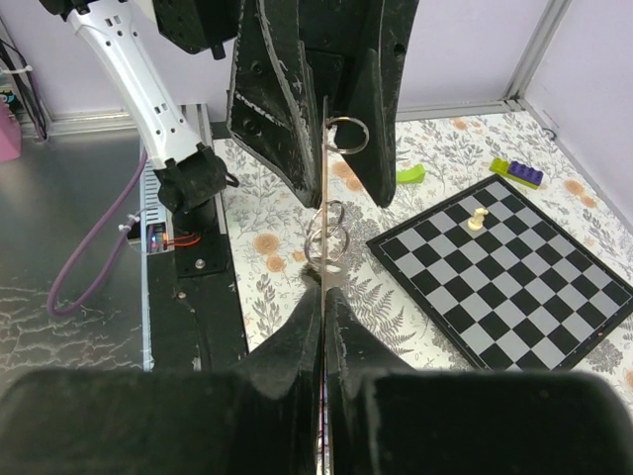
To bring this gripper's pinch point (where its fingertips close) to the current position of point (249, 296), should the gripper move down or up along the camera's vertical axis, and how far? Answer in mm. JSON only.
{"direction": "down", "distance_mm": 64}

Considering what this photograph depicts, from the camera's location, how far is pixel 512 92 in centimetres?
101.2

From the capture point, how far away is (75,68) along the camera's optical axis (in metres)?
0.750

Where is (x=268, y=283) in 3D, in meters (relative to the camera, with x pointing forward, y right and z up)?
(0.630, -0.070, -0.068)

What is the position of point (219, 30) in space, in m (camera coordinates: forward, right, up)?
(0.320, -0.072, 0.154)

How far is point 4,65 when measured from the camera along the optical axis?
27.24 inches

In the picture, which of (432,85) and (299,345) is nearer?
(299,345)

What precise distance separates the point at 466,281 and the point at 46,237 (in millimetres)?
632

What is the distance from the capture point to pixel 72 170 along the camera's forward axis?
0.732 m

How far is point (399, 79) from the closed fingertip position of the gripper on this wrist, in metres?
0.125

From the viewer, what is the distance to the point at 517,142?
87.9 centimetres

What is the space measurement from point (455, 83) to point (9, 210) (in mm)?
904

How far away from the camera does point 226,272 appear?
633 millimetres

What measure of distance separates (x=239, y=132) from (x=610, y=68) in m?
0.845

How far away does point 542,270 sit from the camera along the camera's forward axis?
0.659 meters

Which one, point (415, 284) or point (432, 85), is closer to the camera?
point (415, 284)

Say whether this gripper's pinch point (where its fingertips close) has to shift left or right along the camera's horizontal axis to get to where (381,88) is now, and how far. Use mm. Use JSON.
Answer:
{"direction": "right", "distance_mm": 29}

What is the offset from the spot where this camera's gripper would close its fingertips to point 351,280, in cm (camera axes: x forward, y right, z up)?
(49.6, 5.1, -4.5)

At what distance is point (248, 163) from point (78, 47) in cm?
33.7

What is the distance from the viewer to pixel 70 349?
21.47 inches

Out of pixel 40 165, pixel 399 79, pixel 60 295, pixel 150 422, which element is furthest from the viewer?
pixel 40 165

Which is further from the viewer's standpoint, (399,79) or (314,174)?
(399,79)

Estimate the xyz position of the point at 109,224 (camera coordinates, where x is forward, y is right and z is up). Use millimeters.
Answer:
(668, -320, 21)

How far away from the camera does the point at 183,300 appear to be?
598 millimetres

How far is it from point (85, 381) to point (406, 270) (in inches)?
24.69

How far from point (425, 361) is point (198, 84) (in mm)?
656

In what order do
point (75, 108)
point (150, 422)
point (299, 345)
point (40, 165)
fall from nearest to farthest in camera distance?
point (150, 422), point (299, 345), point (40, 165), point (75, 108)
